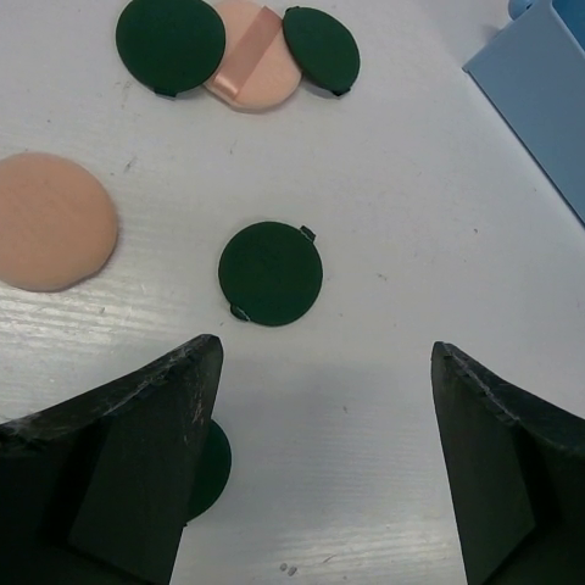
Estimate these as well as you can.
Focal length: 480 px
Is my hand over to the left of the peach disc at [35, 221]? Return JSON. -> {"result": false}
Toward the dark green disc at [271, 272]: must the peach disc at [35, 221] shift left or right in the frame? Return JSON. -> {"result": "right"}
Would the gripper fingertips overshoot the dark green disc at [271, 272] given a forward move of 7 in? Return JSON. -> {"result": true}
